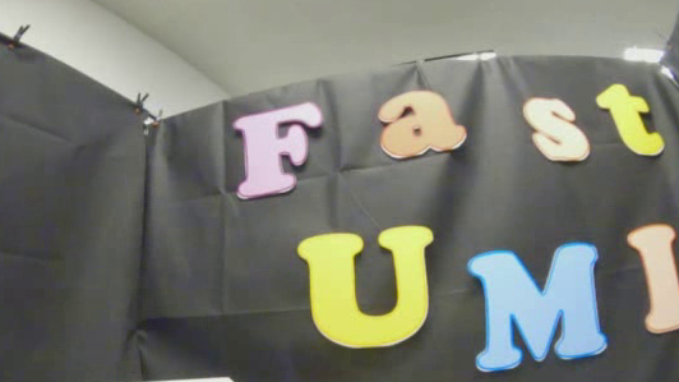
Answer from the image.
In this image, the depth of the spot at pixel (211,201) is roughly 49.8 inches.
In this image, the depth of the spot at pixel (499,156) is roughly 44.5 inches.
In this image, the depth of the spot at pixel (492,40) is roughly 115.9 inches.
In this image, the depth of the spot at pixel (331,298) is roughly 40.2 inches.
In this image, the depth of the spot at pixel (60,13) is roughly 70.7 inches.
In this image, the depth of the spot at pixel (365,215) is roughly 44.4 inches.
